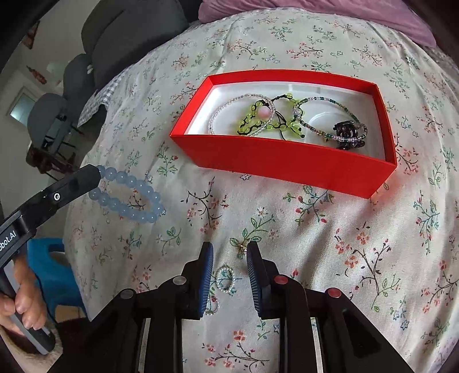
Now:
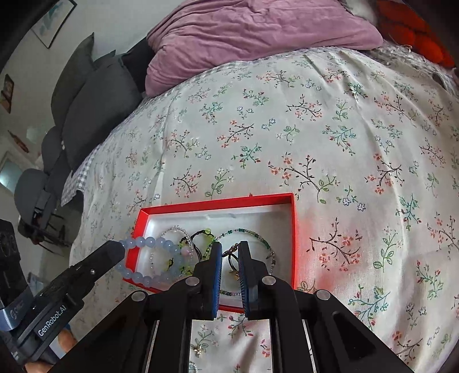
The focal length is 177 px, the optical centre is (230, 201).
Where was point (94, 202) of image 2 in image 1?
[121, 108]
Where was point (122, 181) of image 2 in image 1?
[166, 80]
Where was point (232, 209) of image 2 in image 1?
[316, 84]
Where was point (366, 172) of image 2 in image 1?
[417, 114]
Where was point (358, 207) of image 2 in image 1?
[413, 133]
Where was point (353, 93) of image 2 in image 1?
[408, 62]
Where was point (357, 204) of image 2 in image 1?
[411, 131]
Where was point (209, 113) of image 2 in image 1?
[279, 33]
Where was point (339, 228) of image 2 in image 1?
[400, 141]
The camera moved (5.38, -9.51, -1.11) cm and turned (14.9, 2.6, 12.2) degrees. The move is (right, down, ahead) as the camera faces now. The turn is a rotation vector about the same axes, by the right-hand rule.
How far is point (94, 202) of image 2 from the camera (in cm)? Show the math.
In image 1: (121, 108)
Lens distortion: too large to triangulate
Estimated depth ≈ 44.1 cm
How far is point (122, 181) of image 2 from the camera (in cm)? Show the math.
In image 1: (166, 80)
Lens distortion: too large to triangulate
Estimated depth ≈ 35.6 cm
